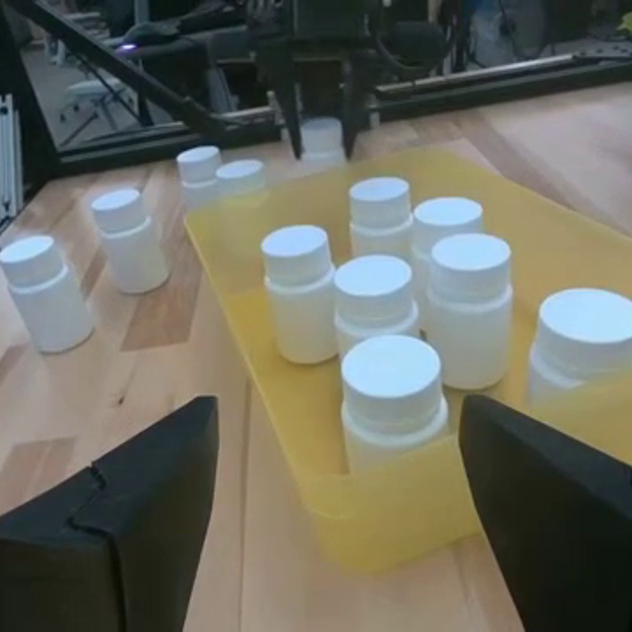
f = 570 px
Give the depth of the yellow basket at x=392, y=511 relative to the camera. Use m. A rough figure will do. ~0.20 m
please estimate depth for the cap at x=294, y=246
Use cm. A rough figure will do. ~30 cm
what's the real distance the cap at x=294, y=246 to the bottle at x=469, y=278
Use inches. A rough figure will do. ~4 in
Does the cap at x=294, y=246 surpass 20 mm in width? Yes
